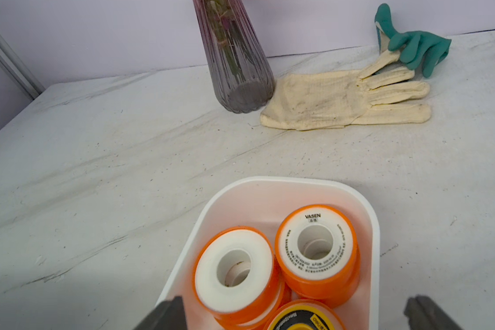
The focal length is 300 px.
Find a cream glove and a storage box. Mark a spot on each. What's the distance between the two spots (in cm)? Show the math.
Cream glove: pixel (332, 99), depth: about 45.8 cm
Storage box: pixel (256, 202), depth: about 31.7 cm
Offset across the image: about 15.9 cm
Depth offset = 45.8 - 31.7 = 14.1 cm
Distance = sqrt(offset across the image^2 + depth offset^2) = sqrt(15.9^2 + 14.1^2) = 21.3 cm
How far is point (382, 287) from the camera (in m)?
0.27
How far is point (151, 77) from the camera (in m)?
0.66
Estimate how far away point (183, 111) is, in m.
0.54
